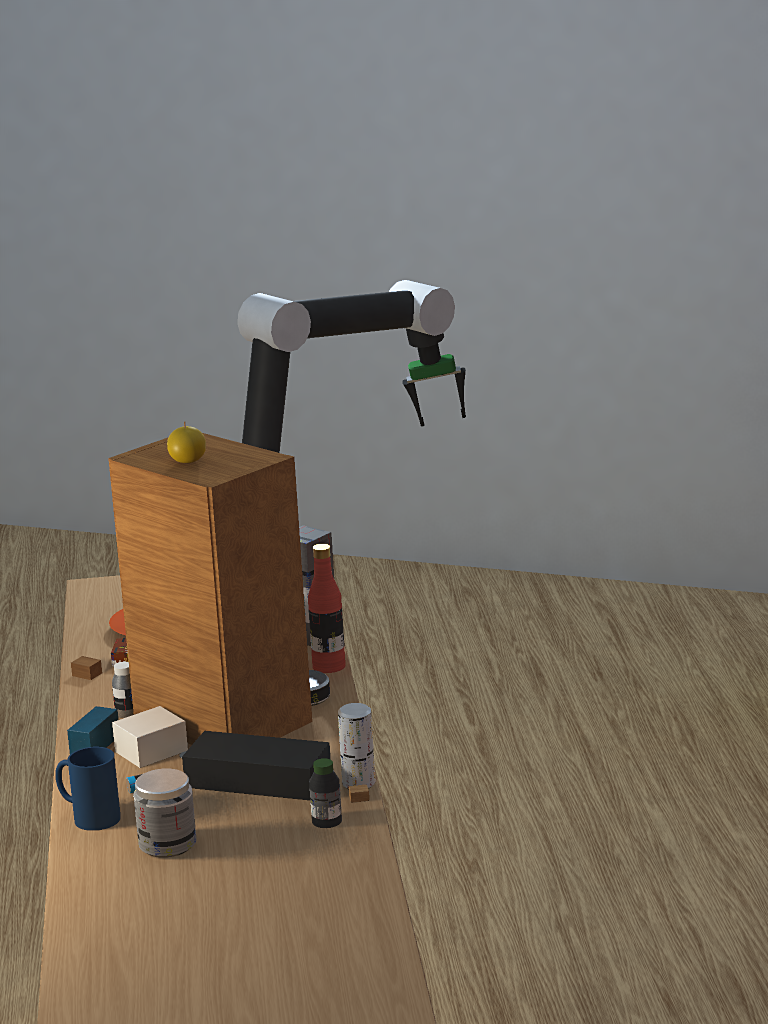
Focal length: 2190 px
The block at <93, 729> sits 12 feet from the camera.
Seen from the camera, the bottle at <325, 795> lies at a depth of 11 feet.
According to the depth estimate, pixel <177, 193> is 22 feet from the camera.
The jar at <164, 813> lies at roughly 11 feet from the camera.
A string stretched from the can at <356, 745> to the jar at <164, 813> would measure 1 foot.
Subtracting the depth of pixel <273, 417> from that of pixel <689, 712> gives 5 feet.
